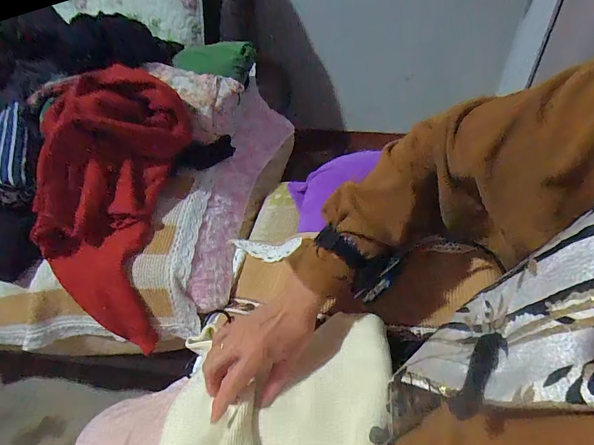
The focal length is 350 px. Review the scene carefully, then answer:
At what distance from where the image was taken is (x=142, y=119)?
1.709 feet

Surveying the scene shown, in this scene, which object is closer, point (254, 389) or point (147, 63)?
point (254, 389)

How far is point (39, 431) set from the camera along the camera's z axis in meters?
0.859

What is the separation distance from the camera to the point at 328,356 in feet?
1.335

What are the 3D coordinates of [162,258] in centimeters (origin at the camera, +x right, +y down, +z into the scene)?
(-20.1, 5.4, 52.8)

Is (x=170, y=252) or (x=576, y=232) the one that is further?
(x=170, y=252)

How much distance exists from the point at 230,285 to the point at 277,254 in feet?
0.291

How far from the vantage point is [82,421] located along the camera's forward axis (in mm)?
879

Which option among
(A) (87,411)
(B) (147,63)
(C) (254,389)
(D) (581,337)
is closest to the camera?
(D) (581,337)

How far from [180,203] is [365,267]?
340 millimetres

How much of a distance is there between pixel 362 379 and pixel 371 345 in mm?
42

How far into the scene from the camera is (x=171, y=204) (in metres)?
0.572

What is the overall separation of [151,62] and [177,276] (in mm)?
381

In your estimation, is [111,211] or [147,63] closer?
[111,211]

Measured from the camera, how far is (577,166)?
234 mm

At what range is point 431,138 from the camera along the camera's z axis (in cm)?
36.3

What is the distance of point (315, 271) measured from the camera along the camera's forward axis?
1.234 feet

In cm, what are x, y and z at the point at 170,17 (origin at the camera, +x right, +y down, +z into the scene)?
(-28.2, -45.8, 78.4)

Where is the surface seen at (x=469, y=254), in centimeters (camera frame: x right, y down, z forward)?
(22.1, 4.1, 45.1)

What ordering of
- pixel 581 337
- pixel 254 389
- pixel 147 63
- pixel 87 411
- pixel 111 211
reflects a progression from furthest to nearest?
pixel 87 411
pixel 147 63
pixel 111 211
pixel 254 389
pixel 581 337

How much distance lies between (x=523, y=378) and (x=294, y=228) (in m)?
0.458

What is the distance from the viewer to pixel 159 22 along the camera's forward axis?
82.4cm

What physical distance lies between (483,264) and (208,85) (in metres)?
0.487
